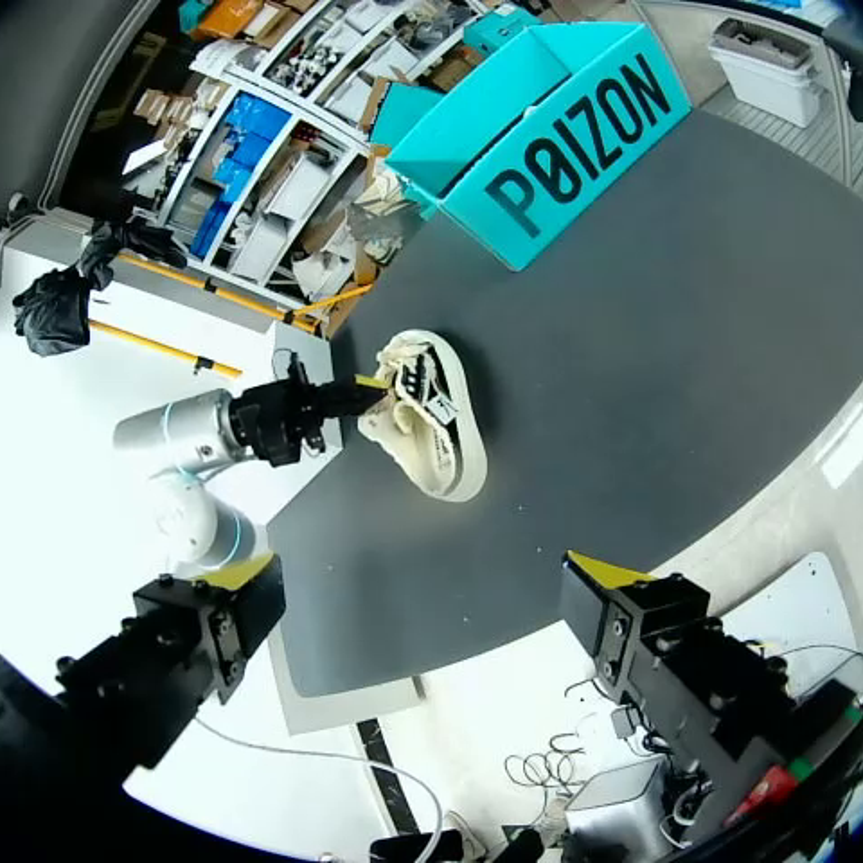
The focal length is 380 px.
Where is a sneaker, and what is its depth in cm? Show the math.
Pixel: (443, 466)
Opposite edges: (365, 435), (470, 407)
Apparent size = sqrt((470 - 365)^2 + (435 - 407)^2) = 109 px
Actual size: about 12.8 cm
Depth = focal length * actual size / apparent size = 380 * 12.8 / 109 = 44.6 cm
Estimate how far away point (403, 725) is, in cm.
129.9
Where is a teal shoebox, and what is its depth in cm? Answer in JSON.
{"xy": [538, 124], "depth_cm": 30.3}
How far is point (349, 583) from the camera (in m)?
0.560
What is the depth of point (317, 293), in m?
2.687
